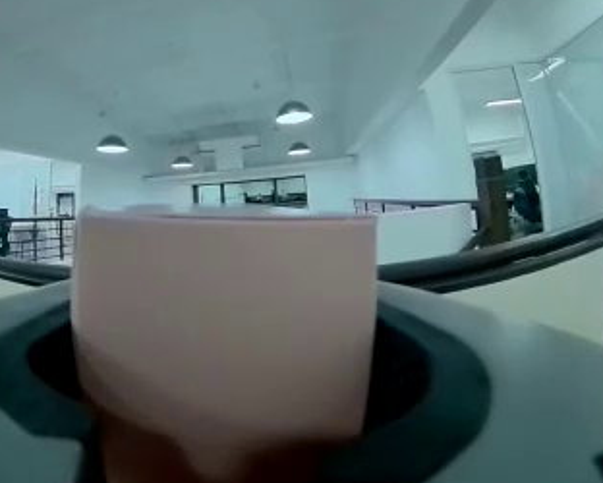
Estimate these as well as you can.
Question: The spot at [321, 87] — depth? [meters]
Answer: 5.19

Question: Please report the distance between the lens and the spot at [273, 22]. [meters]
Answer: 3.03

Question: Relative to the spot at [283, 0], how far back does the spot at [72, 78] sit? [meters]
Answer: 0.59

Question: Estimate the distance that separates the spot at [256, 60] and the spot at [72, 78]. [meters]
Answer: 3.15

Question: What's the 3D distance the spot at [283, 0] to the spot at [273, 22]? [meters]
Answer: 0.40

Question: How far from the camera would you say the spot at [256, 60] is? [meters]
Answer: 3.88

